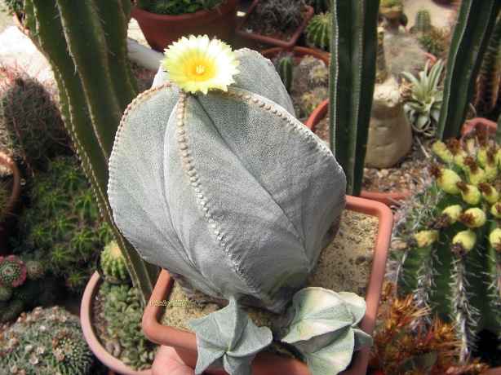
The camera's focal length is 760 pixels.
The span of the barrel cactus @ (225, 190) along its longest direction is 9.4 in.
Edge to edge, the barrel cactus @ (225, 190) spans 6.3 in.
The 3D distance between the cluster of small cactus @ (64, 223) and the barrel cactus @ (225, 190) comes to 16.3 in.
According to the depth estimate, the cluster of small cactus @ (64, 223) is 34.8 in from the camera.
